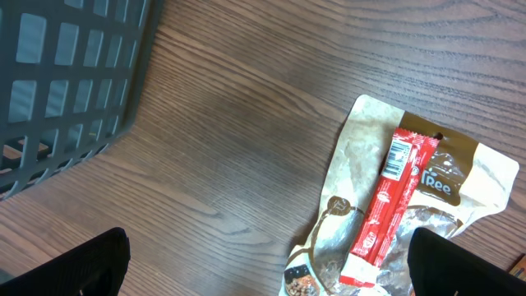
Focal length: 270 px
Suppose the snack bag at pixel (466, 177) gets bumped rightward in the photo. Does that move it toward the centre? no
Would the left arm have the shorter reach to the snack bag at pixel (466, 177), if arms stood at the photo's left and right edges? no
